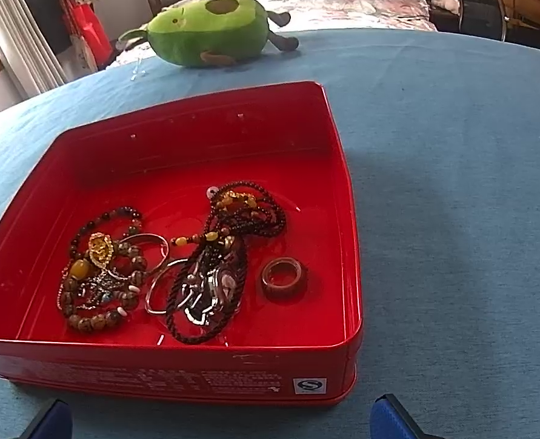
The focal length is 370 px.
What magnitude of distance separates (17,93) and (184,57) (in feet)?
5.850

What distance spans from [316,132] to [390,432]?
10.18 inches

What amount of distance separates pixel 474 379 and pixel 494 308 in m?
0.051

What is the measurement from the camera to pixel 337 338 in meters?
0.203

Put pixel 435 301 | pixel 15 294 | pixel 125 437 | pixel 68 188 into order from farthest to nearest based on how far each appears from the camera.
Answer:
pixel 68 188, pixel 15 294, pixel 435 301, pixel 125 437

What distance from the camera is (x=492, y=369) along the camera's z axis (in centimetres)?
17.4

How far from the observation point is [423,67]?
44.8cm

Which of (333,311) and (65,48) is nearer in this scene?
(333,311)

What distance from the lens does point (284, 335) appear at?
0.685 ft

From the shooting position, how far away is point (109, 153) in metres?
0.336

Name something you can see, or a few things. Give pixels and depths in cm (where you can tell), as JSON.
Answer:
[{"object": "blue tablecloth", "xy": [523, 243], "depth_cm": 23.2}, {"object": "green avocado plush toy", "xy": [211, 30], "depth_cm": 48.3}, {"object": "dark bead necklace", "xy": [220, 255]}, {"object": "red box", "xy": [26, 255], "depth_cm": 25.9}, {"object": "brown ring", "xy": [283, 278]}]

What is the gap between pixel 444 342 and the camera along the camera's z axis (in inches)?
7.56

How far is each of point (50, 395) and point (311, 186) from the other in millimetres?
251

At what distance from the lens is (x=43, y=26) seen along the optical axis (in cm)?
172.7

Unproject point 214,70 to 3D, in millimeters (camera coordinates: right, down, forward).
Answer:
(-75, -225, 521)

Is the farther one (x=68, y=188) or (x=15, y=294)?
(x=68, y=188)

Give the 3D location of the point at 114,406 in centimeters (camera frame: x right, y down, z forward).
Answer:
(-9.2, 11.0, 18.8)

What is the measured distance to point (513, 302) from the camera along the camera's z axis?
0.201m
